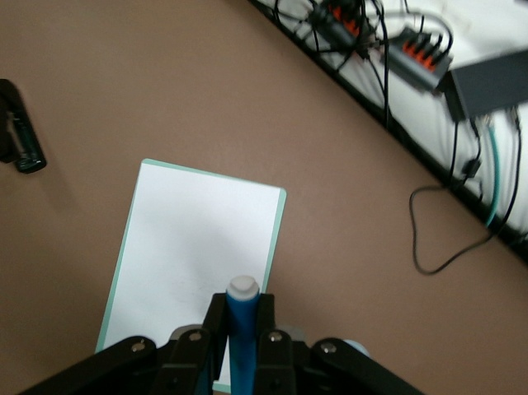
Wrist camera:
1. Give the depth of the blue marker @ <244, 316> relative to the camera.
141 mm or so.
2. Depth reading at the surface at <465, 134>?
About 501 mm.
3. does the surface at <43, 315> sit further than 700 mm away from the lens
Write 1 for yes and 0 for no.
0
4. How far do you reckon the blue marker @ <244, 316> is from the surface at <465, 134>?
Around 510 mm, point to point.
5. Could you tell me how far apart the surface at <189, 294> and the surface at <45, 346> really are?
Roughly 219 mm.
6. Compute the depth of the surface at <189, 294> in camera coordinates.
The camera is 466 mm from the surface at <189, 294>.
